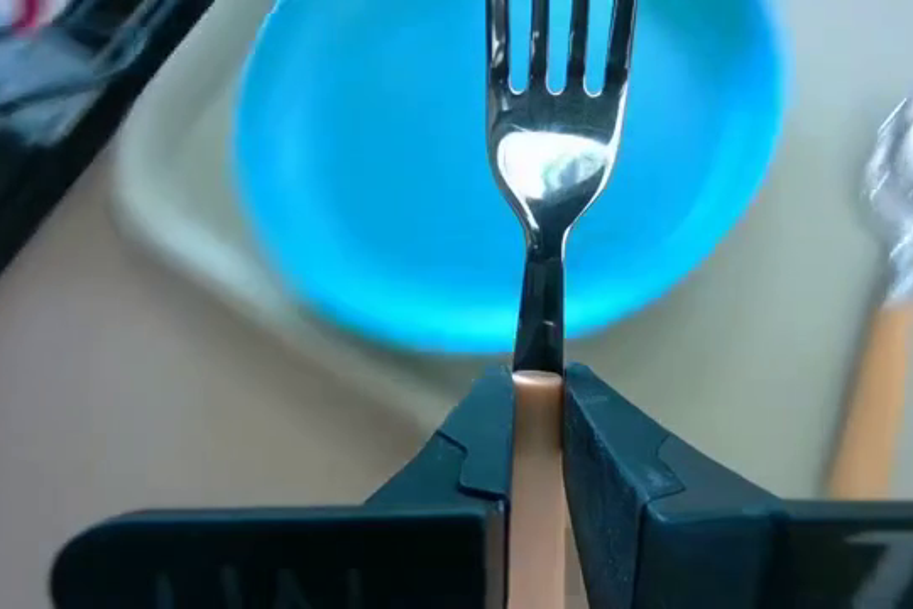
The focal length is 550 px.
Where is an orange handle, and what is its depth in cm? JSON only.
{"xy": [861, 471], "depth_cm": 21.5}
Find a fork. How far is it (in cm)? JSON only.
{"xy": [553, 129], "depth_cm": 11.5}
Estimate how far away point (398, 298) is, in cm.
24.5
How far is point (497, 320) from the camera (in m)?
0.236
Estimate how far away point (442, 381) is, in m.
0.244
